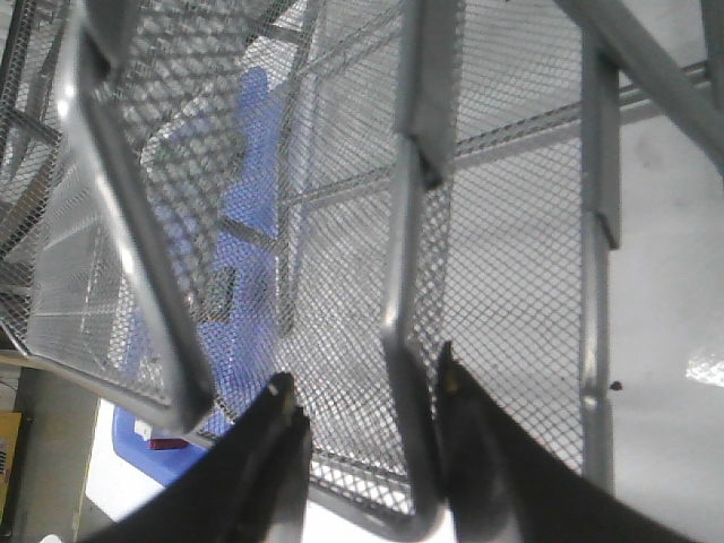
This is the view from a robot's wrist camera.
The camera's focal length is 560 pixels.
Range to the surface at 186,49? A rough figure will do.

15 cm

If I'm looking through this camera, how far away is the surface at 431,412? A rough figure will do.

10 cm

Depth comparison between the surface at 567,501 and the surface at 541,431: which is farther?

The surface at 541,431

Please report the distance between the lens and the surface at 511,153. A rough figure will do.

25 cm

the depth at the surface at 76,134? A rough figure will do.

7 cm

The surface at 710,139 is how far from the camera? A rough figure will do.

16 cm

